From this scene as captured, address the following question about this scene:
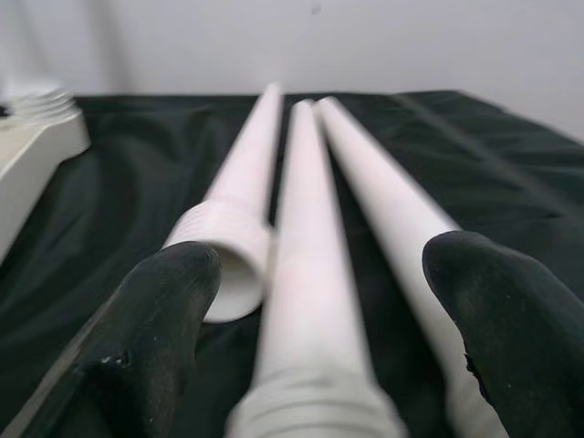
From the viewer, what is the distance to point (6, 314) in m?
0.194

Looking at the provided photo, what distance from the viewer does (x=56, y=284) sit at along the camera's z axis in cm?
21.5

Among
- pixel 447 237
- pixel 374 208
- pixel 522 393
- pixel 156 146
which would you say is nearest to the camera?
pixel 522 393

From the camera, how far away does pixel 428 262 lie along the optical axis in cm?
9.6

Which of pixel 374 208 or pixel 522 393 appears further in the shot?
pixel 374 208

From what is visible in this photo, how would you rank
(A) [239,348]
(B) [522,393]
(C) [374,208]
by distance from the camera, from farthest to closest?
(C) [374,208] → (A) [239,348] → (B) [522,393]

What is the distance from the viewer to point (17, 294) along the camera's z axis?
206mm

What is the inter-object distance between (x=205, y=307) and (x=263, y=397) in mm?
42

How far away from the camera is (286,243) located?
0.187 metres

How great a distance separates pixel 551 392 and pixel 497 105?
22.18 inches

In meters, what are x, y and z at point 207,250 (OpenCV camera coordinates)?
(-0.022, 0.009, 0.095)

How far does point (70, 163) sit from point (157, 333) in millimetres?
350

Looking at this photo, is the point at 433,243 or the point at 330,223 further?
the point at 330,223

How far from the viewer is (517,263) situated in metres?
0.072

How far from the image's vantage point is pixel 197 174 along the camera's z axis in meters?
0.337

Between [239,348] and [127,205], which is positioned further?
[127,205]

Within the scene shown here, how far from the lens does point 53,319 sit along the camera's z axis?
0.192 m

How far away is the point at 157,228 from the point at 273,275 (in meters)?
0.131

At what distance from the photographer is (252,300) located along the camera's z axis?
0.575ft

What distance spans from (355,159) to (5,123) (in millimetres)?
315

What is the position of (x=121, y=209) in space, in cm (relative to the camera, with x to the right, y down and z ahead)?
(-13.5, -0.5, 28.7)

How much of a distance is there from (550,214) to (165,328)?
320 millimetres

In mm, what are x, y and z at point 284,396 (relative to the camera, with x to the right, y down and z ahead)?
(-3, 54, 109)
